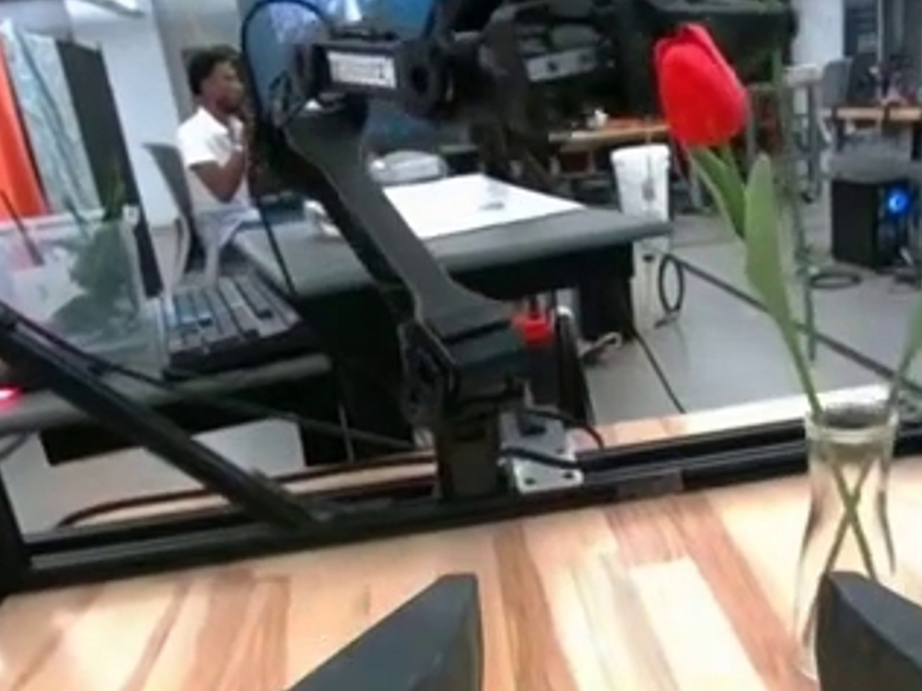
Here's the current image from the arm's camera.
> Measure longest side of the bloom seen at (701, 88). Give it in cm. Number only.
4.7
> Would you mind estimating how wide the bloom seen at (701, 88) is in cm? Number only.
3.1
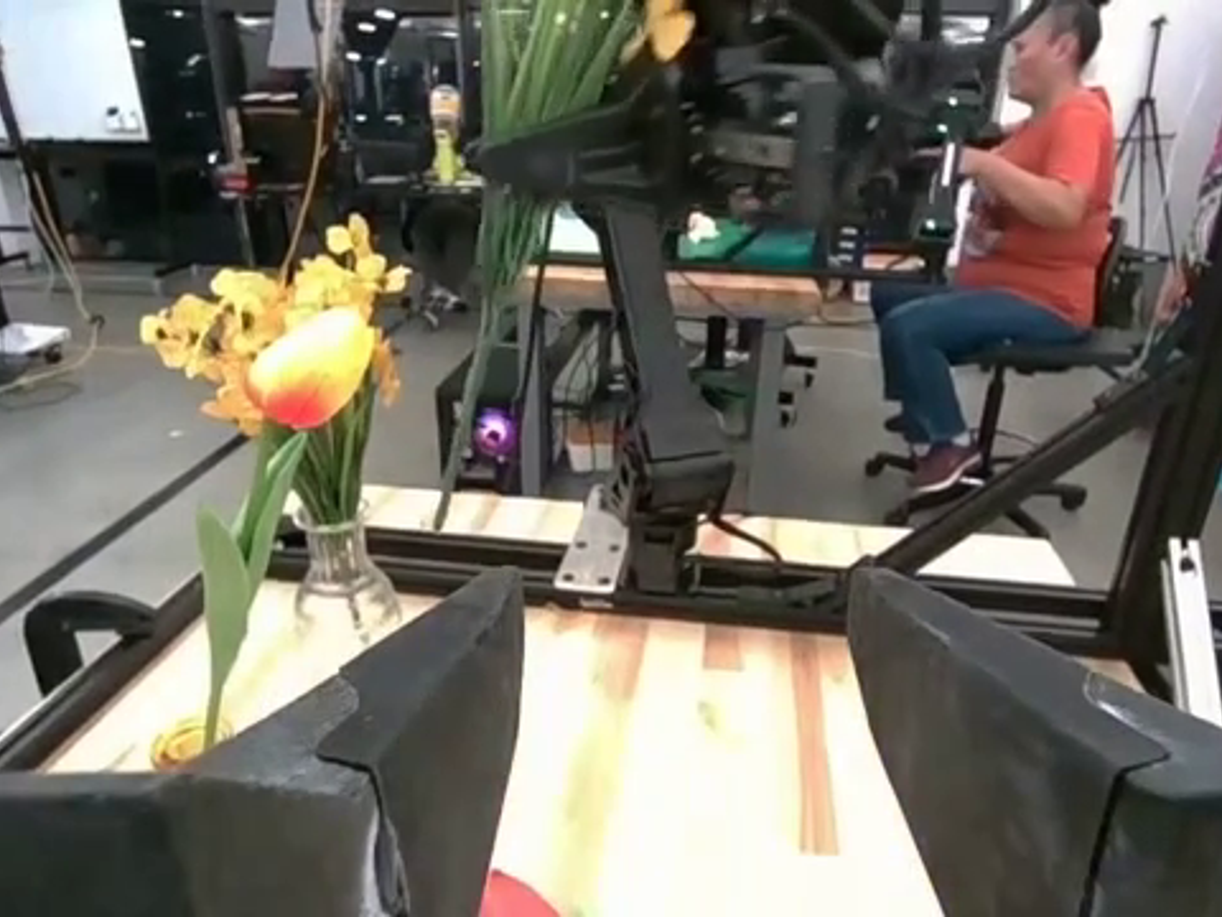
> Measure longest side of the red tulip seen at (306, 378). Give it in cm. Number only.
4.8
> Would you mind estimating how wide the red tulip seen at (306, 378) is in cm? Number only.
3.0
